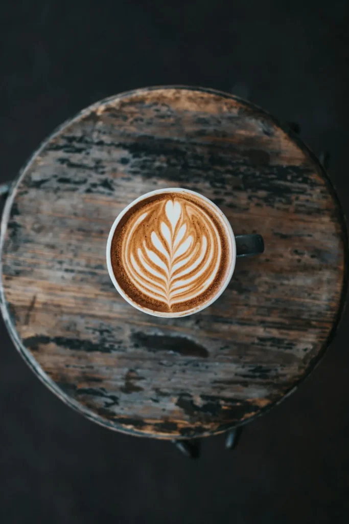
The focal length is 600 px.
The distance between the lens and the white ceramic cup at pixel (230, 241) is forty-six centimetres.
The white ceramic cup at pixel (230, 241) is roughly ten centimetres across.
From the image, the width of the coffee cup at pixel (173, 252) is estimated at ten centimetres.
